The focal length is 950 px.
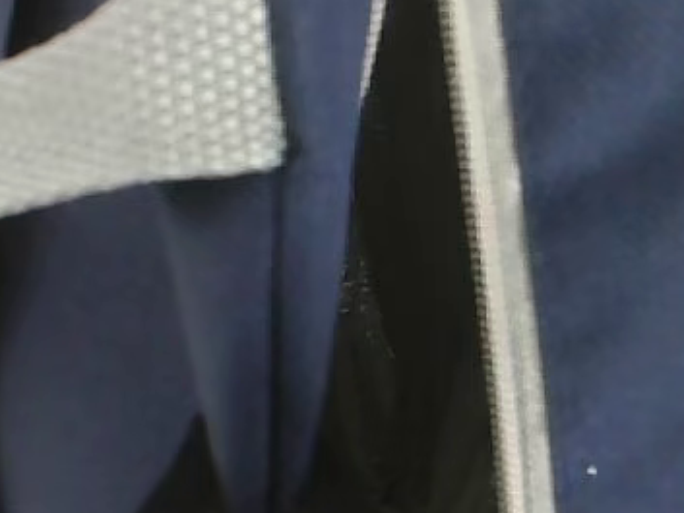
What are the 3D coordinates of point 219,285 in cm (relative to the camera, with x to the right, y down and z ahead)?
(-1.3, 0.3, 10.0)

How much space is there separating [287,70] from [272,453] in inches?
1.58

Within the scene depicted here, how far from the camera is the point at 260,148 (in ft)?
0.314

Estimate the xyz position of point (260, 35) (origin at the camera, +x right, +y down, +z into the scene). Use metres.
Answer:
(-0.008, -0.022, 0.095)

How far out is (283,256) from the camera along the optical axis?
0.323 ft

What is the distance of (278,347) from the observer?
100 mm

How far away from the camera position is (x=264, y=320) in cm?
9.9

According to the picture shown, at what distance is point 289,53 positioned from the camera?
96 mm

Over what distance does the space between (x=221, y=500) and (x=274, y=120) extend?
4.1 centimetres

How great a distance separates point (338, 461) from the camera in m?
0.112

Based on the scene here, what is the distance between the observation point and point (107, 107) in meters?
0.096

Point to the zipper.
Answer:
(493,262)

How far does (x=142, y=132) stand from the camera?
0.313 feet
